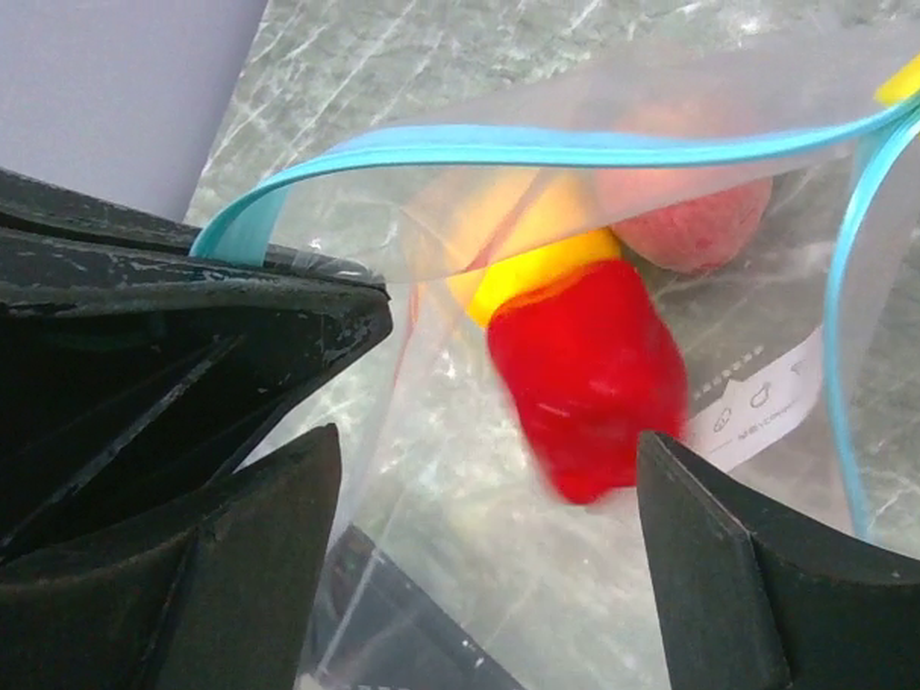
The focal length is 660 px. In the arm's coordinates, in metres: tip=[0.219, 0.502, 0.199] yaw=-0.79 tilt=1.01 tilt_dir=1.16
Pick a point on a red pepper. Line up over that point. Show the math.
Red pepper: at (590, 410)
Spot straight below the gripper: (607, 426)
Gap right in the picture ~ -0.004 m
Gap up in the picture ~ 0.006 m
Picture right, in the arm's axes = (cos(yaw), sin(yaw)) = (cos(-0.79), sin(-0.79)) = (0.704, -0.710)
Picture up, in the arm's axes = (-sin(yaw), cos(yaw)) = (0.710, 0.704)
Move = gap right * picture right + gap up * picture up = -0.004 * (0.704, -0.710) + 0.006 * (0.710, 0.704) = (0.001, 0.007) m
New position = tip + move = (0.219, 0.502) + (0.001, 0.007) = (0.220, 0.509) m
Distance to move = sqrt(0.001**2 + 0.007**2) = 0.007 m
Lined up to begin with (within 0.02 m)? 0.007 < 0.02, so yes
